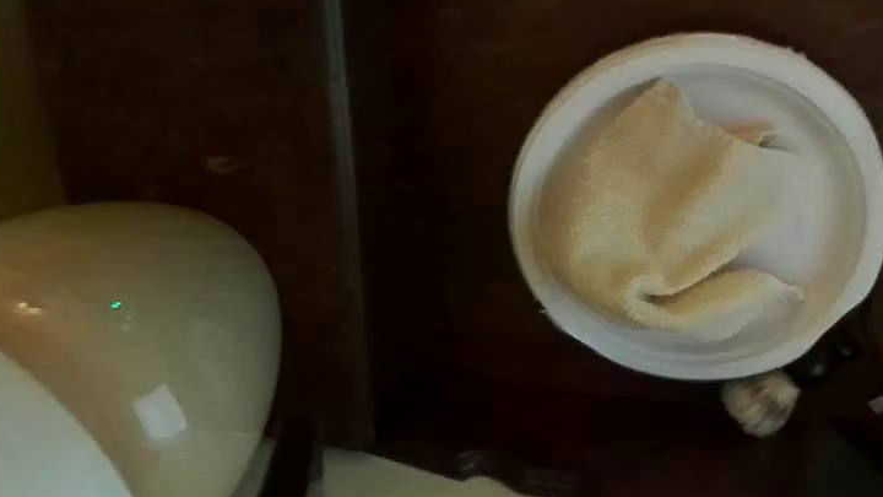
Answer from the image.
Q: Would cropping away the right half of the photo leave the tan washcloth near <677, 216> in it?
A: No
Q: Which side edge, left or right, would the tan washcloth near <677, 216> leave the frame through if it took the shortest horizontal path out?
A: Right
